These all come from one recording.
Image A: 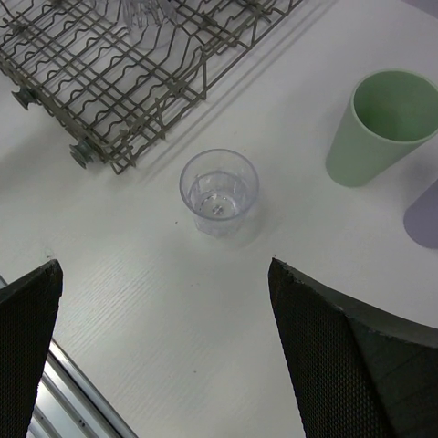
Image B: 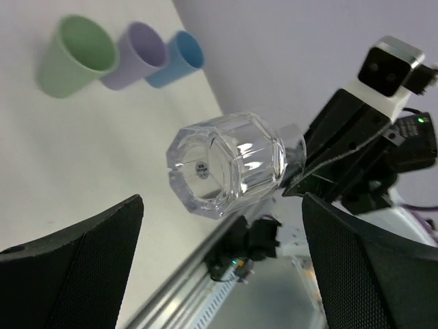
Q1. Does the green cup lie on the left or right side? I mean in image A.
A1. right

